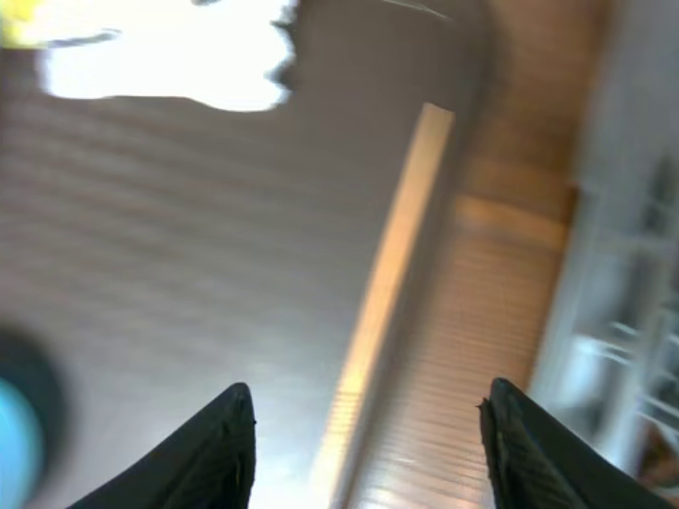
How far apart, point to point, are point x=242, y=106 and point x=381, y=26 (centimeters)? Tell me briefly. About 9.5 cm apart.
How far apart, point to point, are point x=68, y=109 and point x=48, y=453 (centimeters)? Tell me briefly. About 21.3 cm apart.
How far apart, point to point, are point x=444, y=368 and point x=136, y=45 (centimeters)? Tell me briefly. About 26.3 cm apart.
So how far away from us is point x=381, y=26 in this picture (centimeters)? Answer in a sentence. It's roughly 26.9 cm from the lens.
